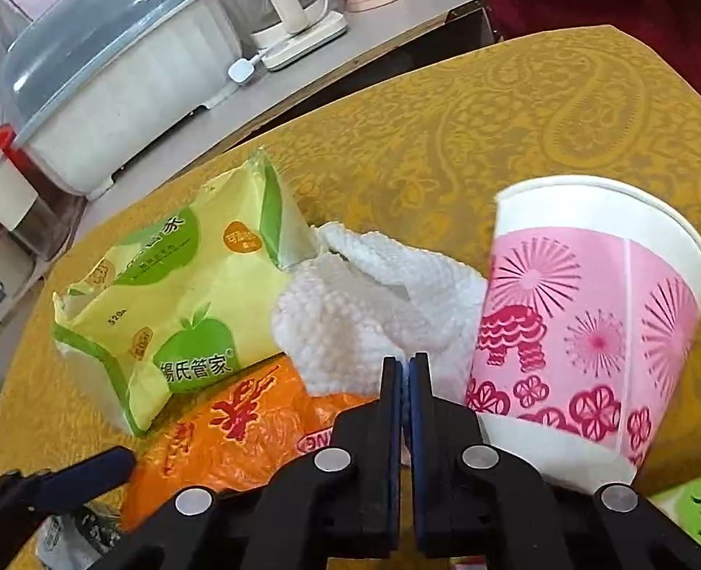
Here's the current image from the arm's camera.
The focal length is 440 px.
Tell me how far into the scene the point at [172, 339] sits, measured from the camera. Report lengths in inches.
About 8.1 in from the camera.

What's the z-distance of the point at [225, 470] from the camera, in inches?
Roughly 5.7 in from the viewpoint.

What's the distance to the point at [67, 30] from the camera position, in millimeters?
It's 499 mm away.

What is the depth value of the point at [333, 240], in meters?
I'd estimate 0.182 m.

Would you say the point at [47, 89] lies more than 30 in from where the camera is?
no

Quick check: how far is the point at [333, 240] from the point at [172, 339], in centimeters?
Best guess: 9.5 cm.

